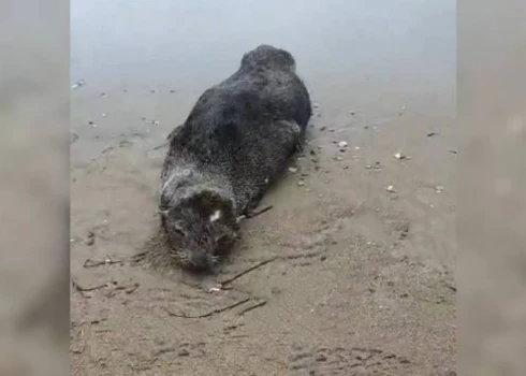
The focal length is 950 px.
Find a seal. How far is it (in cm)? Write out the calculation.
Location: (230, 155)
Edge pixels: (174, 256), (288, 52)
Apparent size = √((288 − 174)² + (256 − 52)²) = 234 px
True size ≈ 75.0 cm
Distance from the camera = focal length × true size / apparent size = 950 × 75.0 / 234 = 304.5 cm
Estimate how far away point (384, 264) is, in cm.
268.0
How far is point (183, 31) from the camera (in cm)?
347.3
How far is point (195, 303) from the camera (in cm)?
262.1
